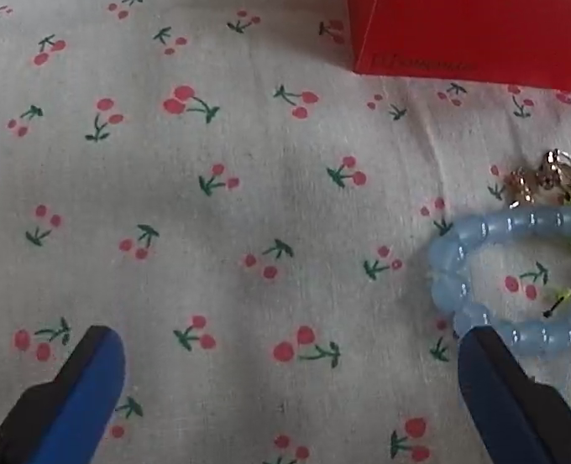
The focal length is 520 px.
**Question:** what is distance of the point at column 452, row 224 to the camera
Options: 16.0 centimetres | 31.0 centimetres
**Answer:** 16.0 centimetres

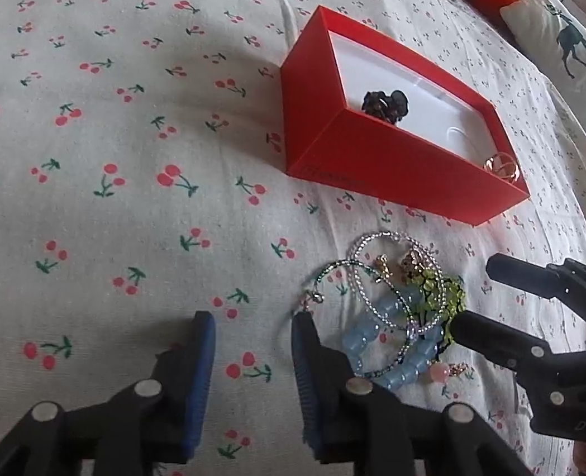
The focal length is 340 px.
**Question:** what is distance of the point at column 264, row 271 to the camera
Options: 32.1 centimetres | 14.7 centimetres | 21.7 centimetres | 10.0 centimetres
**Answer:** 14.7 centimetres

